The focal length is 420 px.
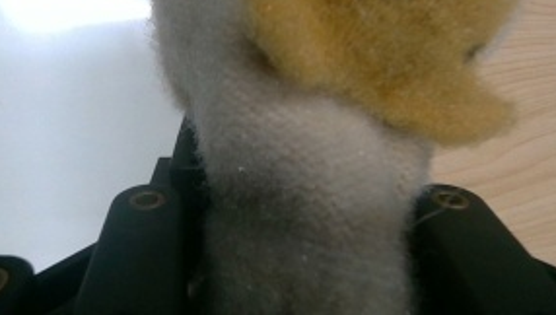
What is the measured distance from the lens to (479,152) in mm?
286

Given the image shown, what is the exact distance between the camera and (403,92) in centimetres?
7.1

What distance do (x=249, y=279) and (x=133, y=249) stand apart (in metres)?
0.02

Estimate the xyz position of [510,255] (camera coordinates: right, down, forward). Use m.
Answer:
(0.036, 0.015, 0.069)

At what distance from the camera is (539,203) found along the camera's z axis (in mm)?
299

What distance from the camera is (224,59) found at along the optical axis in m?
0.07

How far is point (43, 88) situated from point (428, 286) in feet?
0.68

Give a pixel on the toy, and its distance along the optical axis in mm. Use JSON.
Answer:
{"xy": [319, 105], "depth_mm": 68}

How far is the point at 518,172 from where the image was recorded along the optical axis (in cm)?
29.5

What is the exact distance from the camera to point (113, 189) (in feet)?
0.72

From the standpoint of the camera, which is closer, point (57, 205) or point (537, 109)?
point (57, 205)

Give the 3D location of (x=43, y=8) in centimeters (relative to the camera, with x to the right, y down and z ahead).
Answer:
(-12.3, -7.8, 20.9)

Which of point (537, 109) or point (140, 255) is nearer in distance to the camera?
point (140, 255)

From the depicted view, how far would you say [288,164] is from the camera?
6.7 cm

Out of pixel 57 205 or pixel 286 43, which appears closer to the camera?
pixel 286 43

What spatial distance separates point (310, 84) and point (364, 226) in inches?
0.96

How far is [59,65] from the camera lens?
0.693ft
